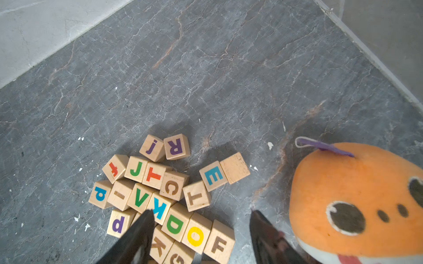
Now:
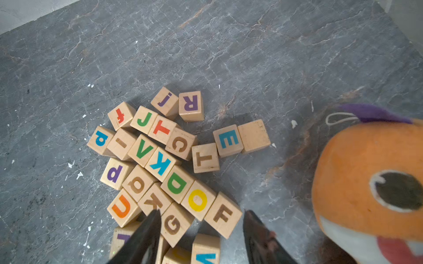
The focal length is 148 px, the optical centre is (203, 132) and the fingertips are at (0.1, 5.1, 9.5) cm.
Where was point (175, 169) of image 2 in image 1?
[171, 211]
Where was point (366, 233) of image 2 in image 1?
[330, 252]
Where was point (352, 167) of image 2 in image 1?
[313, 198]
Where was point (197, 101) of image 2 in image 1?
[180, 144]
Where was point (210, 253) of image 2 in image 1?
out of view
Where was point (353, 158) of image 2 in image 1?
[313, 190]
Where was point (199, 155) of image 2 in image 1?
[190, 195]
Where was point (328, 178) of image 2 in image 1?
[298, 206]
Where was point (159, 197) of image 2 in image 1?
[161, 239]
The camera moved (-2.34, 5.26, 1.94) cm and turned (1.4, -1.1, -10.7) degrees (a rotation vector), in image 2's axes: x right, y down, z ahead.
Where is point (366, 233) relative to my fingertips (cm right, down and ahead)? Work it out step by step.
Match in image 1: (330, 252)
Lens distortion: small
Without the rotation = (330, 252) rotated by (-1.4, 1.1, 10.7) degrees = (312, 283)
Parallax in x = 312 − 366 = -54 px
Pixels from centre = 312 − 203 = 109 px
Depth = (focal length × move right − pixels from centre × move ahead) ÷ parallax = (148 × (-2.34) − 109 × 1.94) ÷ (-54) = (-346.32 − 211.46) ÷ (-54) = -557.78 ÷ (-54) = 10.3 cm
Right of the camera ≈ 11.4 cm
Down from the camera ≈ 6.6 cm
From the fingertips = (right, down, depth) − fingertips = (11.4, 6.6, 10.3) − (0.1, 5.1, 9.5) = (11.3, 1.5, 0.8) cm
If I closed now, would that point be between the fingertips? no
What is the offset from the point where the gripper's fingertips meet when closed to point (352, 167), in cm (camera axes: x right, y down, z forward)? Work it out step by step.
Match in image 1: (313, 198)
Lens distortion: small
Without the rotation = (313, 198) rotated by (-1.4, 1.1, 10.7) degrees = (304, 224)
Parallax in y = 224 − 167 = 57 px
Pixels from centre = 224 − 132 = 92 px
Depth = (focal length × move down − pixels from centre × move ahead) ÷ parallax = (148 × 5.26 − 92 × 1.94) ÷ 57 = (778.48 − 178.48) ÷ 57 = 600 ÷ 57 = 10.5 cm
Right of the camera ≈ 10.6 cm
Down from the camera ≈ 2.3 cm
From the fingertips = (right, down, depth) − fingertips = (10.6, 2.3, 10.5) − (0.1, 5.1, 9.5) = (10.5, -2.8, 1.0) cm
If I closed now, would that point be between the fingertips? no
